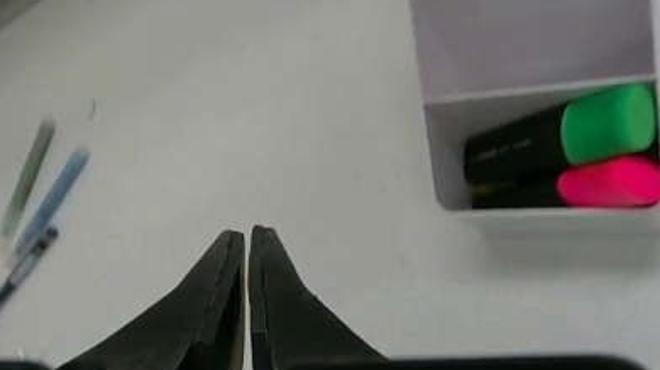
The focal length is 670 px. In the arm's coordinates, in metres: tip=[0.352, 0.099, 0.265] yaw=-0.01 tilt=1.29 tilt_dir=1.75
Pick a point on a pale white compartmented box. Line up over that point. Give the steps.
Pale white compartmented box: pixel (530, 29)
Where the gripper would land: (522, 332)
Offset right in the picture ≈ 0.037 m
Offset up in the picture ≈ 0.135 m
Picture right, in the arm's axes = (cos(yaw), sin(yaw)) = (cos(-0.01), sin(-0.01)) = (1.000, -0.010)
Picture up, in the arm's axes = (-sin(yaw), cos(yaw)) = (0.010, 1.000)
Move = offset right × picture right + offset up × picture up = 0.037 × (1.000, -0.010) + 0.135 × (0.010, 1.000) = (0.038, 0.135) m
New position = tip + move = (0.352, 0.099) + (0.038, 0.135) = (0.390, 0.234) m
Distance to move = √(0.038² + 0.135²) = 0.140 m
Lined up before the move (within 0.02 m)? 0.140 ≥ 0.02, so no
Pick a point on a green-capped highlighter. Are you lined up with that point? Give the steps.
Green-capped highlighter: pixel (605, 125)
Where the gripper would land: (522, 332)
Offset right in the picture ≈ 0.063 m
Offset up in the picture ≈ 0.065 m
Picture right, in the arm's axes = (cos(yaw), sin(yaw)) = (cos(-0.01), sin(-0.01)) = (1.000, -0.010)
Picture up, in the arm's axes = (-sin(yaw), cos(yaw)) = (0.010, 1.000)
Move = offset right × picture right + offset up × picture up = 0.063 × (1.000, -0.010) + 0.065 × (0.010, 1.000) = (0.064, 0.064) m
New position = tip + move = (0.352, 0.099) + (0.064, 0.064) = (0.416, 0.163) m
Distance to move = √(0.064² + 0.064²) = 0.091 m
Lined up (within 0.02 m)? 0.091 ≥ 0.02, so no
